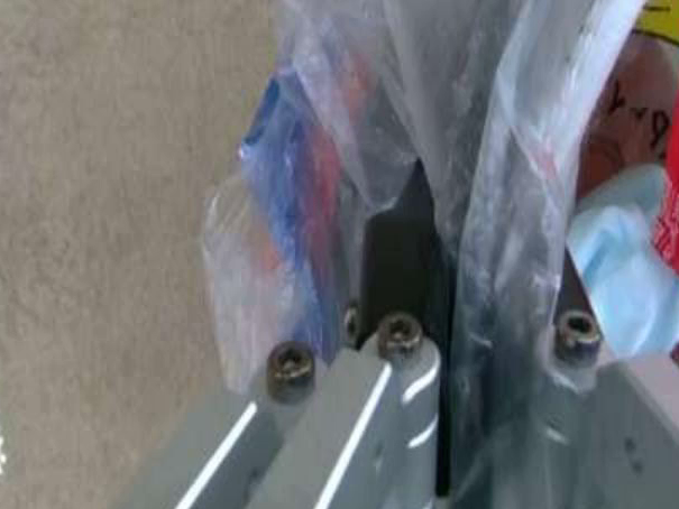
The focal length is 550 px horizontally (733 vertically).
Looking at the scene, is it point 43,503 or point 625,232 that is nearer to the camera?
point 625,232

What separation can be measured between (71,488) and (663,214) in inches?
17.00

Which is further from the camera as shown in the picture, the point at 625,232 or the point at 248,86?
the point at 248,86

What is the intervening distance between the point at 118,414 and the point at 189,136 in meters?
0.168

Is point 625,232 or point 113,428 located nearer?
point 625,232

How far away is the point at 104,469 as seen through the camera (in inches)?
17.40

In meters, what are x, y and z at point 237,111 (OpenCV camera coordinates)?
(-0.081, -0.087, 0.450)

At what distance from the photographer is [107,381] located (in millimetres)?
438

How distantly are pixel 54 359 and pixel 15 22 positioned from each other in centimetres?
18.2

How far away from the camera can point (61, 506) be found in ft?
1.429

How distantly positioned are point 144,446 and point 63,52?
0.754 feet

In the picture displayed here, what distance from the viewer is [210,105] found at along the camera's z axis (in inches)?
17.42

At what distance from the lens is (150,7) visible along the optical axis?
0.423 meters

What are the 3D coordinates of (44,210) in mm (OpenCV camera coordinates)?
(-209, -25, 415)

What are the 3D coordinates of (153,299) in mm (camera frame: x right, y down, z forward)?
(-142, 25, 444)

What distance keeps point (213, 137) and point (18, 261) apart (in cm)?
14.9

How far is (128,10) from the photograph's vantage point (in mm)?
419

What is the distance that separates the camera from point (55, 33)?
0.408 m

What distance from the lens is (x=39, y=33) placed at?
0.406 m

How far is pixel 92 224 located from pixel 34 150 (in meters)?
0.054

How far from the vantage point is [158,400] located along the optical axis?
0.453 meters
